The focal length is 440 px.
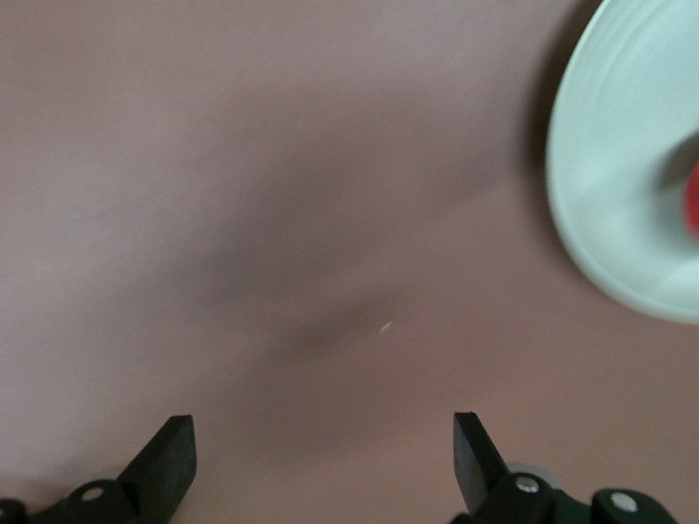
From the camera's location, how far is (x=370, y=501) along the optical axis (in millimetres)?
384

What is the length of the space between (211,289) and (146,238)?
5.6 cm

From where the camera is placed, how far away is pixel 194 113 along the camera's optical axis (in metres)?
0.268

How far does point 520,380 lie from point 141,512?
27.7 centimetres

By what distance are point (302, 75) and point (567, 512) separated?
240 millimetres

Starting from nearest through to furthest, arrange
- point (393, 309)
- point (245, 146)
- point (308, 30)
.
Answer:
point (308, 30) < point (245, 146) < point (393, 309)

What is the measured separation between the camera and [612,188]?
0.849ft

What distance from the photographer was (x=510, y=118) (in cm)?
25.3

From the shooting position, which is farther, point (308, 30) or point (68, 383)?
point (68, 383)

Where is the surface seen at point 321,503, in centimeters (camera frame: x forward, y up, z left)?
(38.9, -21.5, 2.5)

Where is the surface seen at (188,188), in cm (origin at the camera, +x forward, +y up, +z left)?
(28.7, 4.8, 10.5)

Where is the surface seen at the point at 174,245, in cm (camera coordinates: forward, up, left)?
(30.3, 1.1, 12.1)

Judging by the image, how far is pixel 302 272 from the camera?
0.303m

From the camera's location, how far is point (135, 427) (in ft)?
1.211

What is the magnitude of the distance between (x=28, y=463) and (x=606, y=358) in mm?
489

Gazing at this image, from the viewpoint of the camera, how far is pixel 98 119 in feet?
0.899

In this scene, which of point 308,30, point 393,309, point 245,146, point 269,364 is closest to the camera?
point 308,30

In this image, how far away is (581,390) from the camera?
32.2 cm

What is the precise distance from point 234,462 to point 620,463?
317 mm

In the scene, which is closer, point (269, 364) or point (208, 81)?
point (208, 81)

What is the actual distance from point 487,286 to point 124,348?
276mm

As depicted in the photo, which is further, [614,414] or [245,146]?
[614,414]

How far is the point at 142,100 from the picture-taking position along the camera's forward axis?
0.267m
